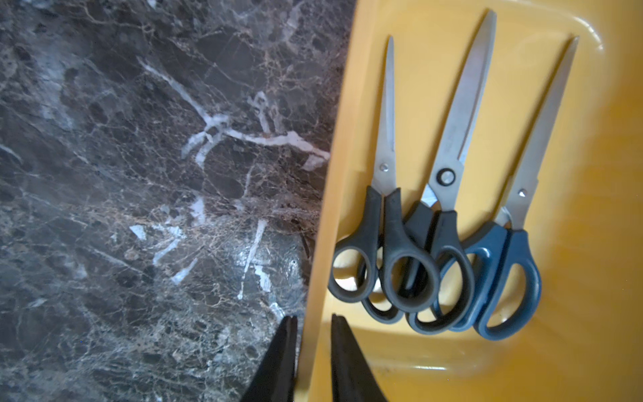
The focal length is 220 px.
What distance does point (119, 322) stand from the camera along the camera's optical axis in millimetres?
151

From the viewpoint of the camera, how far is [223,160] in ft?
0.426

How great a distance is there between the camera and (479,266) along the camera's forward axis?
0.139m

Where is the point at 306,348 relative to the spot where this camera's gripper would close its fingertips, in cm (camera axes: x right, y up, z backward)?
(-0.3, 0.6, 2.3)

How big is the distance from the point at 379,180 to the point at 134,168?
140mm

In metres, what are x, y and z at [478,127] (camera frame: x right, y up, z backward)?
(0.093, 0.039, -0.127)

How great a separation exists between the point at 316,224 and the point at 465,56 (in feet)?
0.387

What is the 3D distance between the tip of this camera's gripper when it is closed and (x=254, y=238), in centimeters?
6.5

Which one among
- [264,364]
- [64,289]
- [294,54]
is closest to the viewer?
[264,364]

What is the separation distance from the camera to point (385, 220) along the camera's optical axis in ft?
0.417

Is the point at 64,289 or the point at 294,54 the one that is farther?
the point at 64,289

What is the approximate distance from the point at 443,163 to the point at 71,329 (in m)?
0.257

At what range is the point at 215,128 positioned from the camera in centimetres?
12.6

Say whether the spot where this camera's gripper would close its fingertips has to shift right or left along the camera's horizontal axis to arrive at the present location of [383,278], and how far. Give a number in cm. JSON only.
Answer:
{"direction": "right", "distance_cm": 3.9}

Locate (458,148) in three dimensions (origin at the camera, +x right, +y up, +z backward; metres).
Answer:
(0.080, 0.027, -0.124)

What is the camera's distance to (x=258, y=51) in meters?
0.118

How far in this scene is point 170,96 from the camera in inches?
4.79

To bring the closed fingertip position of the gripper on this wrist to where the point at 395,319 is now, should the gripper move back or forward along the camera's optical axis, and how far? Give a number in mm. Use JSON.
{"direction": "forward", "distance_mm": 41}

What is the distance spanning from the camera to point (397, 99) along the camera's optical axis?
12.3cm

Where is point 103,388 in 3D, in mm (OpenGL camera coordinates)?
(-152, -128, -162)

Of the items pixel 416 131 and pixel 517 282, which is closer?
pixel 416 131

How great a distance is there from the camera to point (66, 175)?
0.129 meters

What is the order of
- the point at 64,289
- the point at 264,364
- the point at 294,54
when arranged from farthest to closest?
1. the point at 64,289
2. the point at 294,54
3. the point at 264,364

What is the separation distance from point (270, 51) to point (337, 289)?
0.129 m

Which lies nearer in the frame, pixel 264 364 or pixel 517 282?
pixel 264 364

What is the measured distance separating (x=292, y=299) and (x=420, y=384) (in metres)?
0.101

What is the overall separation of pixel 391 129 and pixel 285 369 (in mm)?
112
